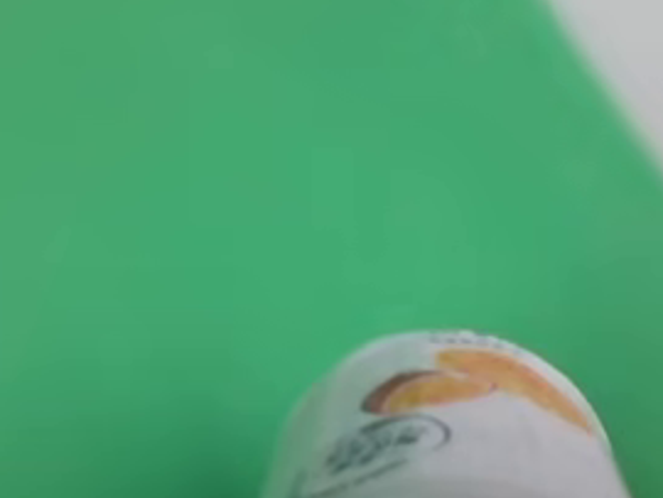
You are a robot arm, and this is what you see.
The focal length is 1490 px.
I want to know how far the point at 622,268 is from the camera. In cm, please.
62.9cm
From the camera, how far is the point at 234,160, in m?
0.509m
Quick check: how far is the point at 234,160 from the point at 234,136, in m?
0.009m
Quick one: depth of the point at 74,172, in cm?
46.5cm
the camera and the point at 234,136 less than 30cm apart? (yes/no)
no
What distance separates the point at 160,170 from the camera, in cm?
48.7cm
